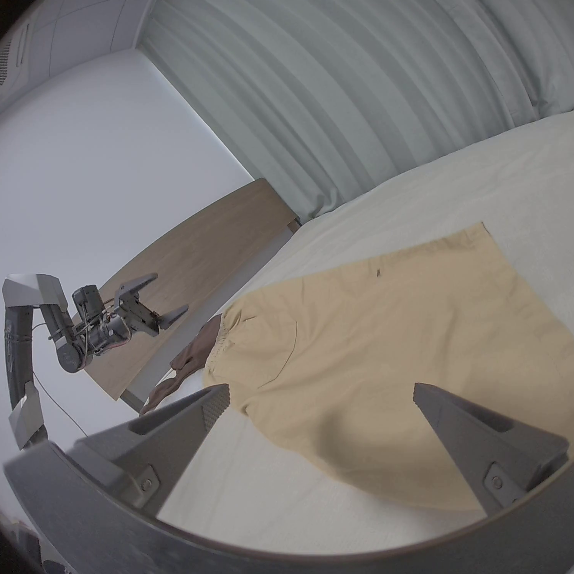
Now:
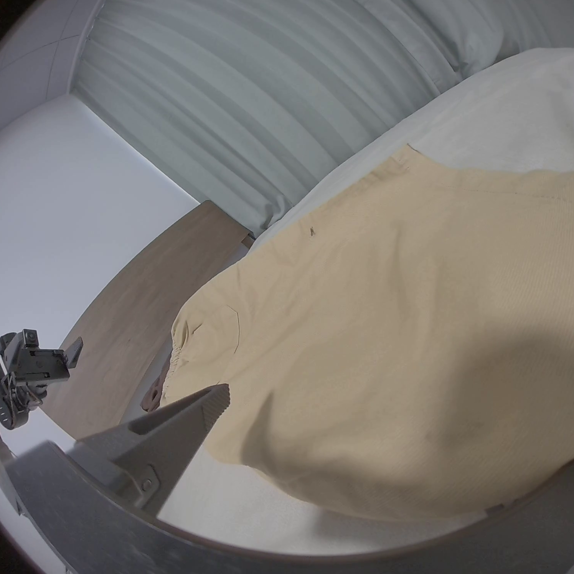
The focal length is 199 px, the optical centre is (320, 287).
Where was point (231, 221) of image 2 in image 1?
[281, 203]
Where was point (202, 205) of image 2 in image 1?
[256, 182]
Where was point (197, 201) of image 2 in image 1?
[251, 177]
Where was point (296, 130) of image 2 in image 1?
[363, 129]
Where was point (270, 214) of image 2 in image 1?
[320, 204]
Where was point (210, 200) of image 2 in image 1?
[264, 178]
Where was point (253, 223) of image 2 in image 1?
[302, 210]
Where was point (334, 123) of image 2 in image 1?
[402, 131]
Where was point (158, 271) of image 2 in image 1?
[204, 238]
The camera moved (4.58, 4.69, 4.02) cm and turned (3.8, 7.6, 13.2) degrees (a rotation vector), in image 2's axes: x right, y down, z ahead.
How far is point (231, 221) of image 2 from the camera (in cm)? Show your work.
In image 1: (281, 203)
Lens distortion: too large to triangulate
Estimated depth ≈ 127.9 cm
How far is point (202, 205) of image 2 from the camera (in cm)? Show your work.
In image 1: (256, 182)
Lens distortion: too large to triangulate
Estimated depth ≈ 117.1 cm
